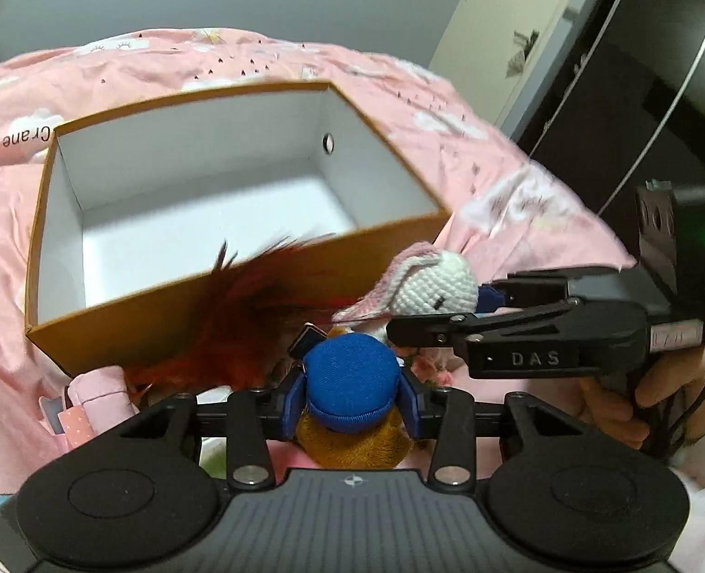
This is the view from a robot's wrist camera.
- point (101, 331) to point (73, 304) straight line (cm): 7.7
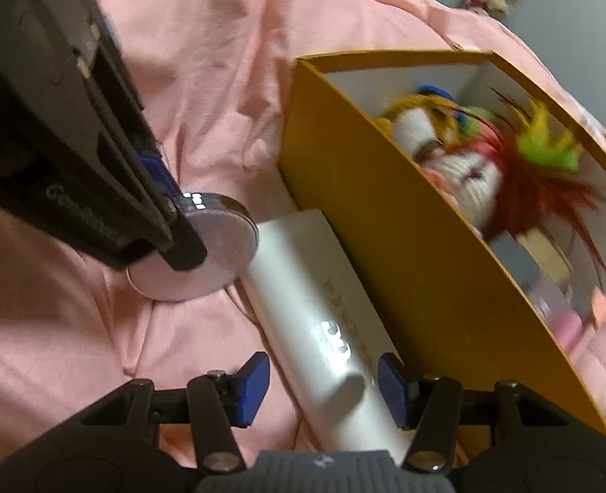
- point (413, 132) to point (232, 91) straight line (cm): 12.9
